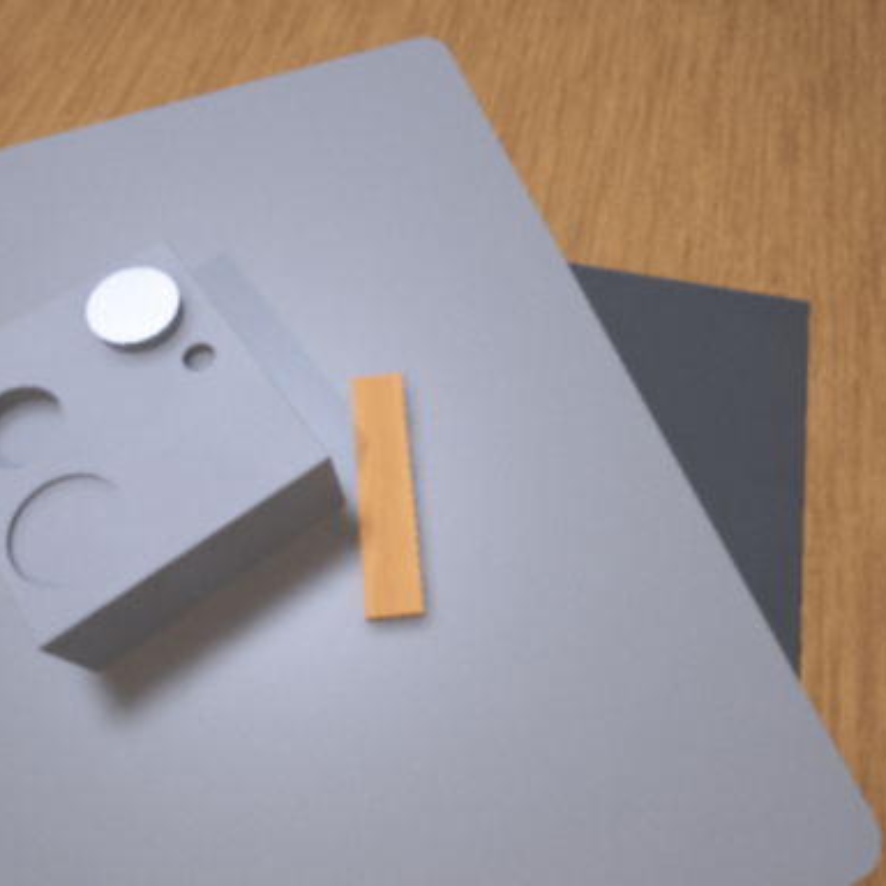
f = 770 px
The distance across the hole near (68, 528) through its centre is 51 millimetres.
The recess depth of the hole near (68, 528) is 4 millimetres.
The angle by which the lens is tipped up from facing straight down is 26 degrees.
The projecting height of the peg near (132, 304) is 9 millimetres.
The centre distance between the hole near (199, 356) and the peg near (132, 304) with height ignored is 40 millimetres.
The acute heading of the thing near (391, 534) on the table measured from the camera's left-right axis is 84 degrees.
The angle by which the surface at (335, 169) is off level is 0 degrees.
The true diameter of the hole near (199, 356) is 16 millimetres.
